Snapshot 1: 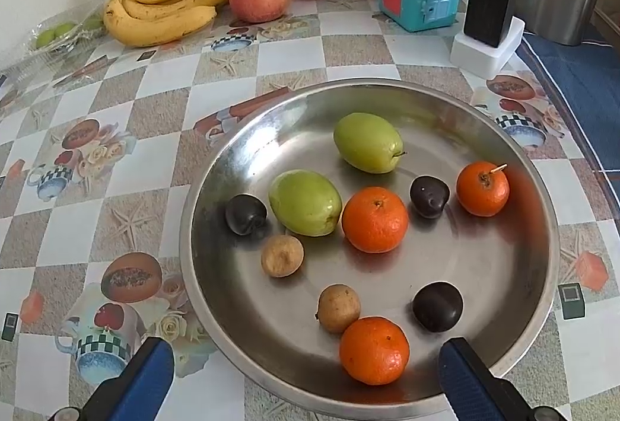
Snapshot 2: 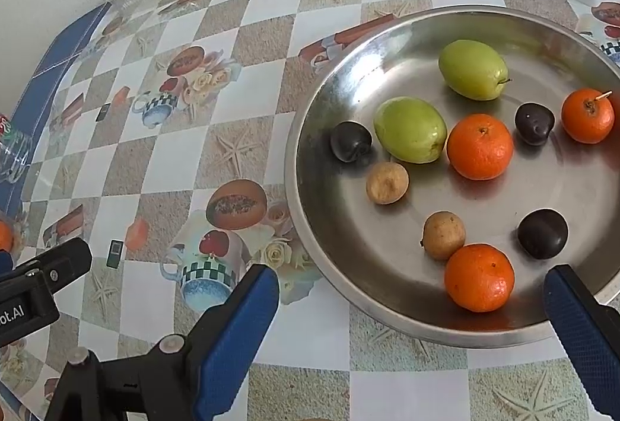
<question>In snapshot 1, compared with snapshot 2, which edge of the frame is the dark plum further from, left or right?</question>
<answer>right</answer>
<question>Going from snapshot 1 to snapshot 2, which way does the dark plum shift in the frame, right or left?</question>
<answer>right</answer>
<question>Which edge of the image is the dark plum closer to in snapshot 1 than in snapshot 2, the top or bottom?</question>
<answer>bottom</answer>
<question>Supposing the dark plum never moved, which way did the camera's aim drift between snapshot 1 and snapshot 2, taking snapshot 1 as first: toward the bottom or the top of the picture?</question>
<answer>the bottom</answer>
